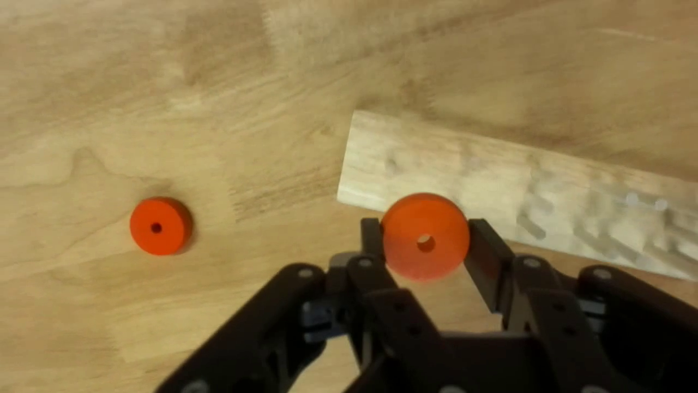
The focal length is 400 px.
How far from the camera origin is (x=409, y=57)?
0.228 metres

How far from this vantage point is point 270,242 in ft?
0.842

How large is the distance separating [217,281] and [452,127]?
0.587 feet

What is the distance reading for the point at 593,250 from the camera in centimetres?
23.3

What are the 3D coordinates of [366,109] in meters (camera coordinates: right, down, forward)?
(0.009, -0.053, 0.236)

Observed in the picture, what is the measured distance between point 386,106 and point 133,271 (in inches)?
7.79

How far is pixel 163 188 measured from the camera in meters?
0.255

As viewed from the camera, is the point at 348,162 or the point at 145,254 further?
the point at 145,254

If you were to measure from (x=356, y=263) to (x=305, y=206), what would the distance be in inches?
5.06

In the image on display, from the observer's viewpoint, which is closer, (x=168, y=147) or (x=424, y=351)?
(x=424, y=351)

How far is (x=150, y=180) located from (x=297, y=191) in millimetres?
94

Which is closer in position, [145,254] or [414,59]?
[414,59]

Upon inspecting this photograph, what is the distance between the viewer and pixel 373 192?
0.773 feet

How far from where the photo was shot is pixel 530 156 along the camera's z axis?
224 mm

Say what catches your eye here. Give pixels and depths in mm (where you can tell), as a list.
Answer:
- table (82, 328): 279 mm
- orange ring (425, 220)
- wooden board (491, 188): 230 mm

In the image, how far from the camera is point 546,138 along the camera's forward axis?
23.1cm

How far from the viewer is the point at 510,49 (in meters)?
0.223

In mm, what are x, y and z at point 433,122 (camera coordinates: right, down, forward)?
(49, -45, 235)
